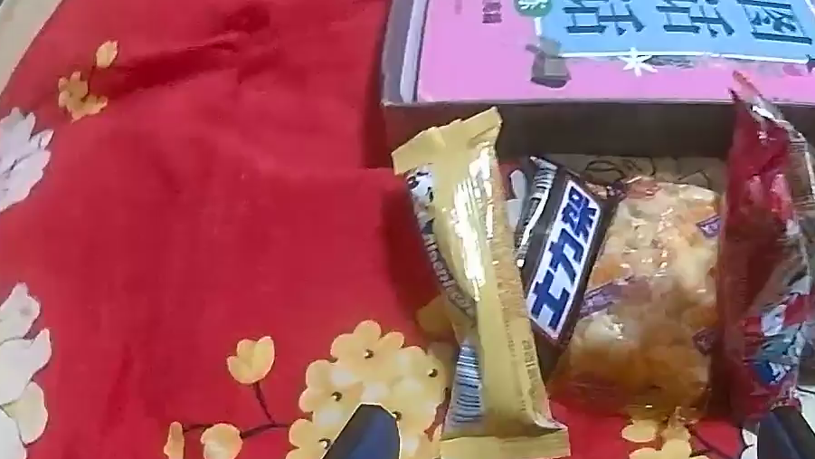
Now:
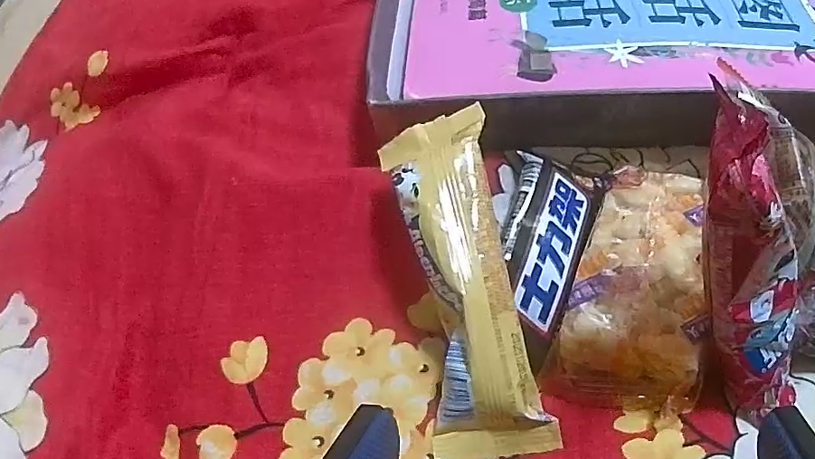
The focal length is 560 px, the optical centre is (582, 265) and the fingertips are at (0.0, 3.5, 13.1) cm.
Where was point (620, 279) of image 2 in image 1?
[632, 289]
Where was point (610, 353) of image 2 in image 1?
[620, 362]
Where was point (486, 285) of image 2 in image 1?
[500, 292]
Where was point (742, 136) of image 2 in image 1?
[762, 152]
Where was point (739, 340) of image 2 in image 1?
[749, 353]
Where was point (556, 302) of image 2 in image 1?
[567, 310]
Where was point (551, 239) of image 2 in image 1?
[563, 247]
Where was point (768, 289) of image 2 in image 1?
[780, 303]
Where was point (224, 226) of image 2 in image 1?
[232, 224]
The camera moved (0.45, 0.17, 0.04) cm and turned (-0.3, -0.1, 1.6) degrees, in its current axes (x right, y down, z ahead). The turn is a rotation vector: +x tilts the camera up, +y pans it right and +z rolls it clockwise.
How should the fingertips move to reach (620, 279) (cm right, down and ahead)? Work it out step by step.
Same point in image 1: (632, 289)
Lens distortion: small
Without the rotation = (632, 289) rotated by (0.3, 0.1, -1.6) degrees = (634, 285)
Shift in x = 634 - 620 = 14 px
Pixels from centre = 634 - 582 = 52 px
Depth = (focal length * move right - pixels from centre * move ahead) / shift = (560 * 0.45 - 52 * 0.04) / 14 = (252 - 2.08) / 14 = 249.92 / 14 = 17.9 cm
Right of the camera = (x - centre x) * depth / focal length = (620 - 582) * 17.9 / 560 = 1.2 cm
Down from the camera = (y - centre y) * depth / focal length = (279 - 265) * 17.9 / 560 = 0.4 cm
Offset = (right, down, depth) - fingertips = (1.2, 0.4, 17.9) - (0.0, 3.5, 13.1) = (1.2, -3.1, 4.8) cm
Between the fingers? no
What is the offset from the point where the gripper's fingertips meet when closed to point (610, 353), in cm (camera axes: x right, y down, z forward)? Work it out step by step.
Same point in image 1: (620, 362)
Lens distortion: small
Without the rotation = (620, 362) rotated by (0.3, 0.1, -1.6) degrees = (624, 358)
Shift in x = 624 - 610 = 14 px
Pixels from centre = 624 - 582 = 42 px
Depth = (focal length * move right - pixels from centre * move ahead) / shift = (560 * 0.45 - 42 * 0.04) / 14 = (252 - 1.68) / 14 = 250.32 / 14 = 17.9 cm
Right of the camera = (x - centre x) * depth / focal length = (610 - 582) * 17.9 / 560 = 0.9 cm
Down from the camera = (y - centre y) * depth / focal length = (353 - 265) * 17.9 / 560 = 2.8 cm
Offset = (right, down, depth) - fingertips = (0.9, 2.8, 17.9) - (0.0, 3.5, 13.1) = (0.9, -0.7, 4.8) cm
Between the fingers? no
